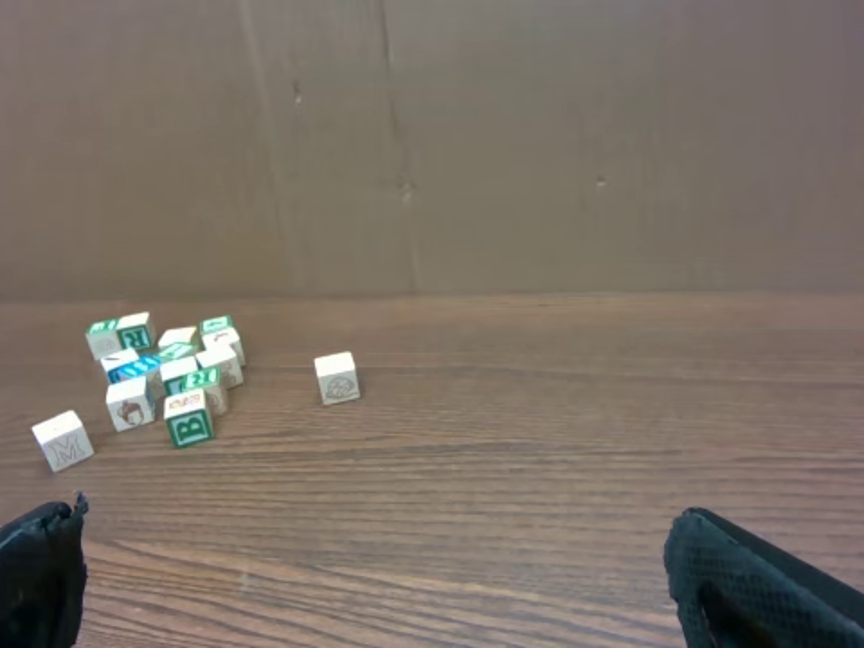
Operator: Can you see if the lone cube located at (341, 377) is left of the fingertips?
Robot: yes
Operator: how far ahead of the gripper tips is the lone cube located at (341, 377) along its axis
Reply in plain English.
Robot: Only counting the approach direction, the lone cube located at (341, 377) is forward of the fingertip plane by 331mm.
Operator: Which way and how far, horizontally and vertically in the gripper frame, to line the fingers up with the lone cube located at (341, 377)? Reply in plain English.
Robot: Aligning the claw with the lone cube located at (341, 377) in the gripper's own frame takes 40mm left and 161mm down.
